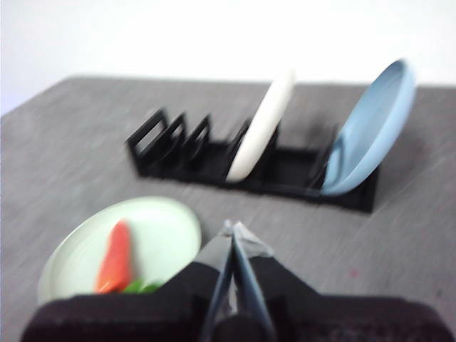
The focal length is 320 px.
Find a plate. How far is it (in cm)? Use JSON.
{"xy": [372, 127], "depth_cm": 45.8}
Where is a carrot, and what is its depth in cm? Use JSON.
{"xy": [115, 273], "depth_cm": 38.2}
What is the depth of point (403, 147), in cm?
56.3
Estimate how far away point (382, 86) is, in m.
0.476
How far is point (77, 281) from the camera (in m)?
0.427
